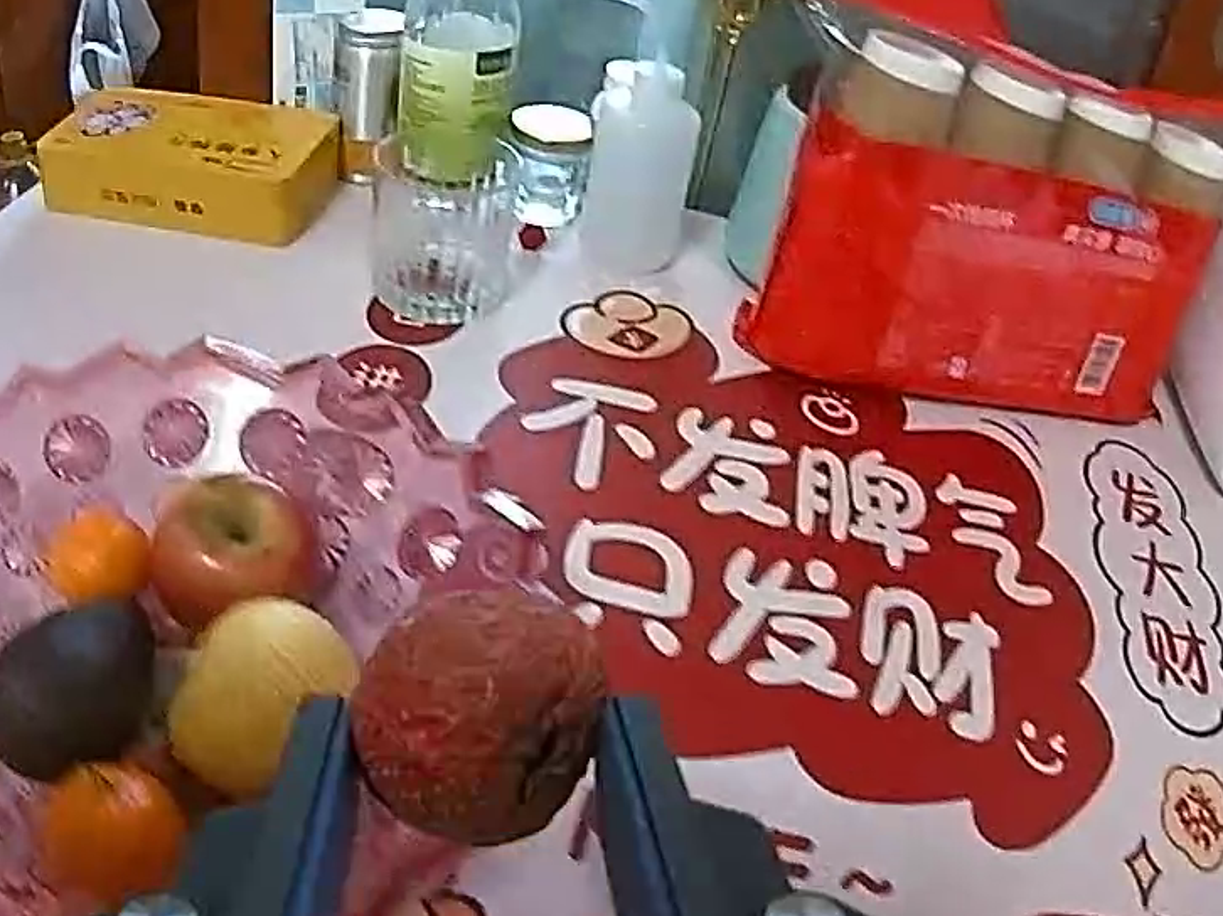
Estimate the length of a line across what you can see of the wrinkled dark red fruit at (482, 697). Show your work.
Real size ≈ 3.1 cm
Edge pixels: (433, 837), (522, 588)
Size in the image = sqrt((522 - 433)^2 + (837 - 588)^2) = 264 px
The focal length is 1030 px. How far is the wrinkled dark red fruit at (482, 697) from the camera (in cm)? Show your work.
Depth = focal length * real size / size in the image = 1030 * 3.1 / 264 = 12.1 cm
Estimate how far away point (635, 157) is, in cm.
59.0
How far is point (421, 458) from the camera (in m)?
0.406
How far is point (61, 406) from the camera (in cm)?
41.2
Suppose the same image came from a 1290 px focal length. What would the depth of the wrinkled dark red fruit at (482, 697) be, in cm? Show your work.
Depth = focal length * real size / size in the image = 1290 * 3.1 / 264 = 15.1 cm
